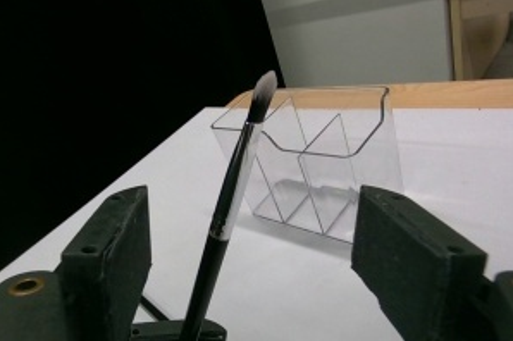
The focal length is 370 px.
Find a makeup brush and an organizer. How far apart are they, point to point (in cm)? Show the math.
Makeup brush: at (243, 152), depth ≈ 10.6 cm
Organizer: at (327, 143), depth ≈ 28.1 cm
Offset across the image ≈ 7.9 cm
Depth offset = 28.1 − 10.6 = 17.5 cm
Total distance = √(offset across the image² + depth offset²) = √(7.9² + 17.5²) = 19.2 cm
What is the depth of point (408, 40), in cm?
132.4
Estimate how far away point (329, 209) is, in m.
0.27
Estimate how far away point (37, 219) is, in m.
1.01
